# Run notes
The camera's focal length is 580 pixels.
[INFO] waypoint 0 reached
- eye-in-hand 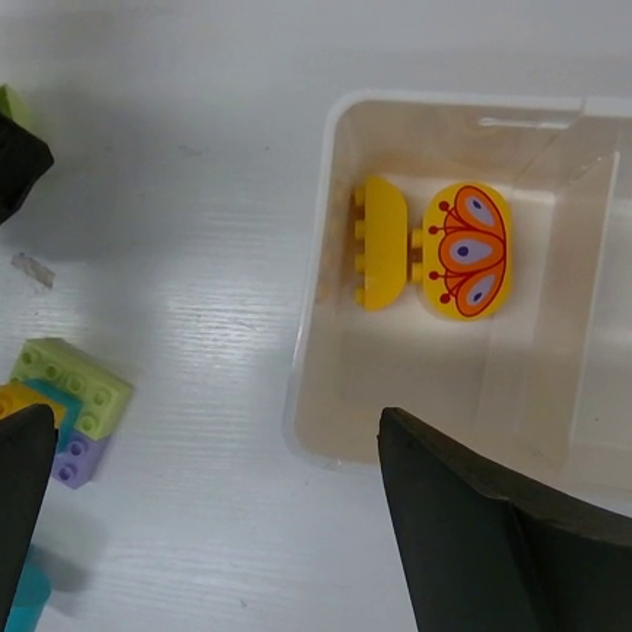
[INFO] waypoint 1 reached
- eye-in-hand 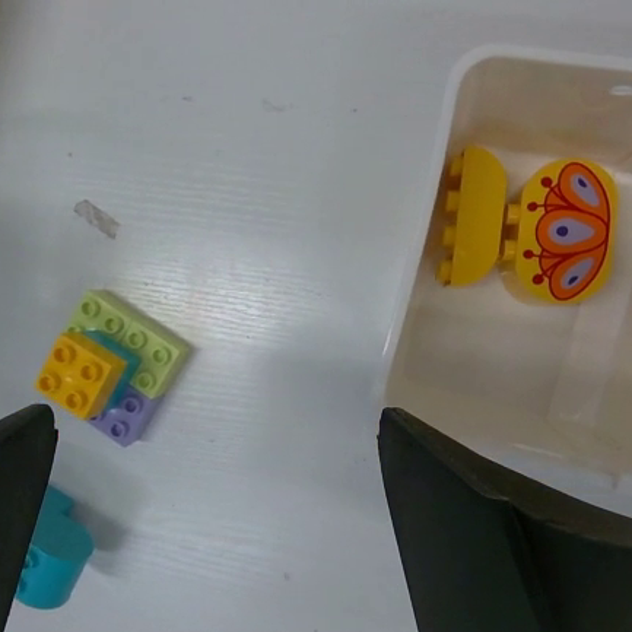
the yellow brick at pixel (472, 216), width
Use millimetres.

21

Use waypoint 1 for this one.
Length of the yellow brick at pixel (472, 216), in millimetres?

61

